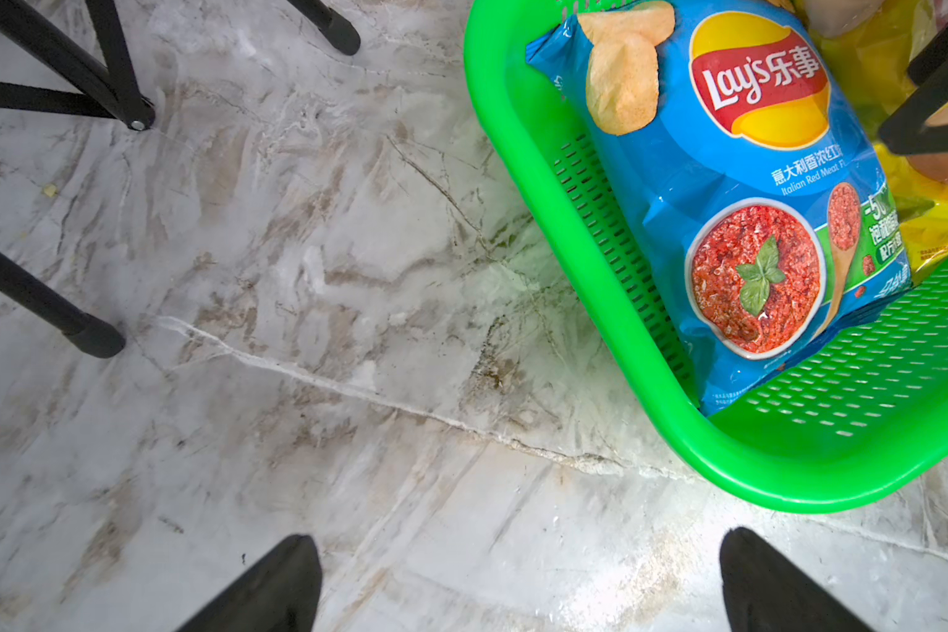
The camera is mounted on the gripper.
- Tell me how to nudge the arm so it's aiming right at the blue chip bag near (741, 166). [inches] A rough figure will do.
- 4 in right and 2 in up in the gripper frame.
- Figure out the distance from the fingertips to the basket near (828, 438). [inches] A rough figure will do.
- The basket is 6 in away.
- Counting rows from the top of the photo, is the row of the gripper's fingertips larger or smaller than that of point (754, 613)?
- The row number is smaller for the gripper's fingertips.
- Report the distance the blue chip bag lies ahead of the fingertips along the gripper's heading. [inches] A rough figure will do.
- That'd be 5 in.
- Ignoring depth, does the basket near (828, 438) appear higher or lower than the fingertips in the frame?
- In the frame, the basket near (828, 438) appears higher than the fingertips.
